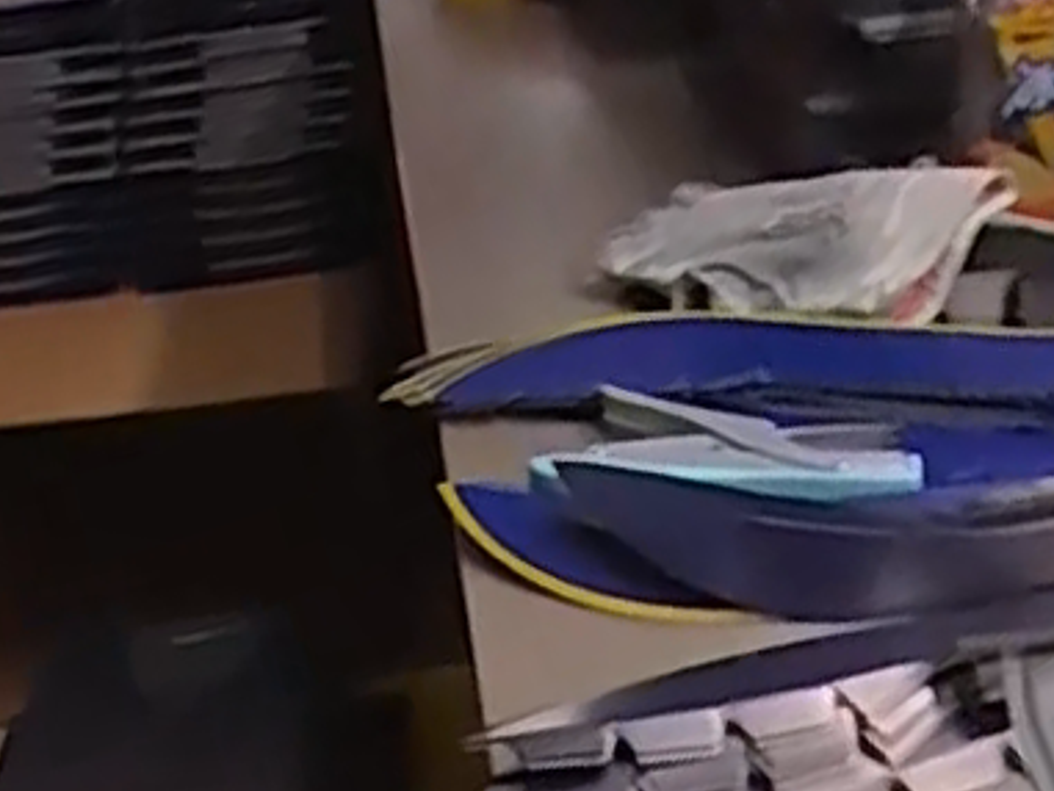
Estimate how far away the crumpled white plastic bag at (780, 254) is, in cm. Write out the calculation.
Edges: (613, 231), (966, 254)
True span ≈ 17.8 cm
Span in the image = √((966 − 613)² + (254 − 231)²) = 354 px
Focal length ≈ 1590 px
Distance = focal length × true span / span in the image = 1590 × 17.8 / 354 = 79.9 cm
